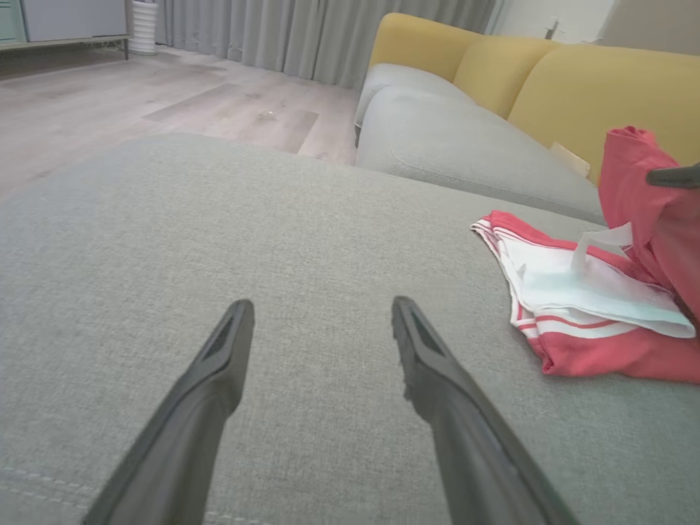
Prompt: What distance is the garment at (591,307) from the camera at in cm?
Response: About 27.3 centimetres

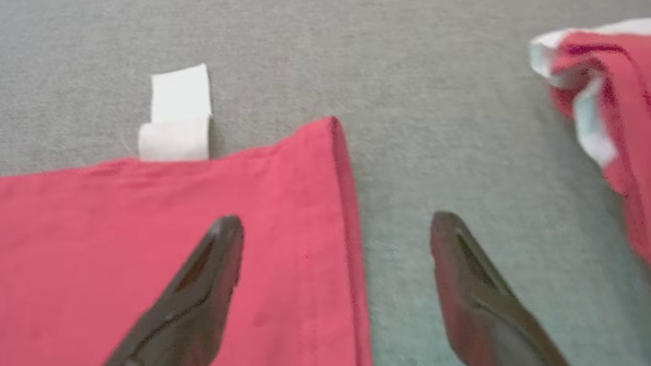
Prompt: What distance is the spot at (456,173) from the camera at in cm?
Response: About 17.4 centimetres

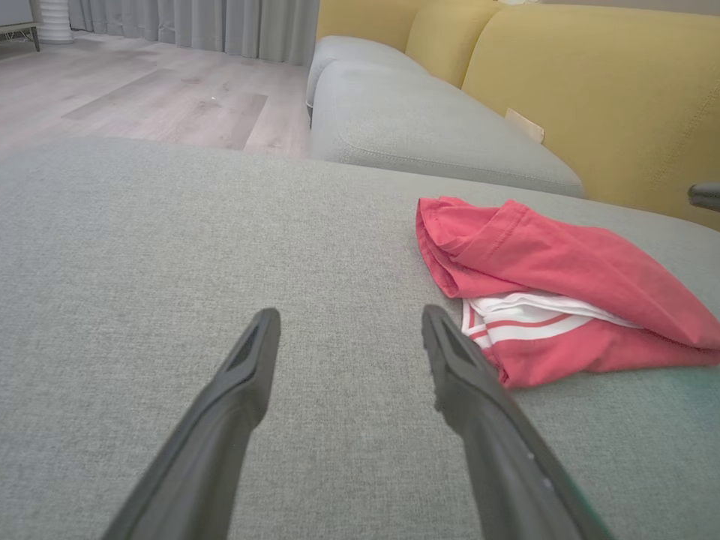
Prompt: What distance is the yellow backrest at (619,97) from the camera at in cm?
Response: About 78.5 centimetres

